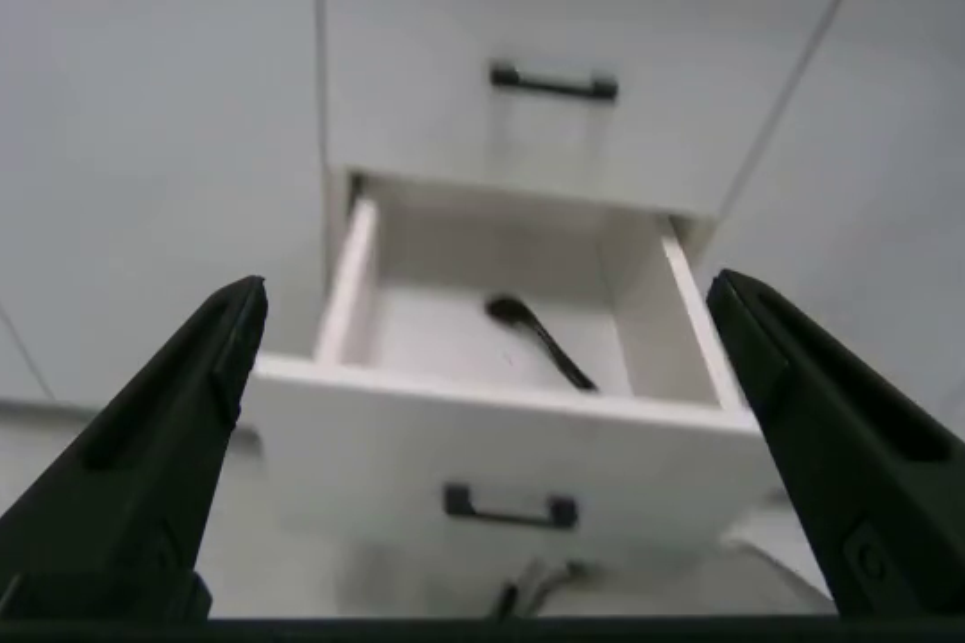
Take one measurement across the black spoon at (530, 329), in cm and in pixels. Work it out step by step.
Actual size ≈ 12.8 cm
Opposite edges: (492, 298), (580, 369)
Apparent size = √((580 − 492)² + (369 − 298)²) = 113 px
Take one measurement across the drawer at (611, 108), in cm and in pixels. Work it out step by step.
Actual size ≈ 36.7 cm
Opposite edges: (327, 108), (772, 108)
Apparent size = 772 − 327 = 445 px
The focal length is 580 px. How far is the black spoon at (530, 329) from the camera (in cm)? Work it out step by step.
Depth = focal length × actual size / apparent size = 580 × 12.8 / 113 = 65.7 cm
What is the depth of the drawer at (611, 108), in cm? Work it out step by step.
Depth = focal length × actual size / apparent size = 580 × 36.7 / 445 = 47.8 cm
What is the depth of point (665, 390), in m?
0.539
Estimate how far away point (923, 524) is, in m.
0.070
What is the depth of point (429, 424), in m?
0.358
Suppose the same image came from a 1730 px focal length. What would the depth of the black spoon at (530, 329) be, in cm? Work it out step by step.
Depth = focal length × actual size / apparent size = 1730 × 12.8 / 113 = 196.0 cm
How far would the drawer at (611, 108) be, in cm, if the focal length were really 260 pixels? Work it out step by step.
Depth = focal length × actual size / apparent size = 260 × 36.7 / 445 = 21.4 cm
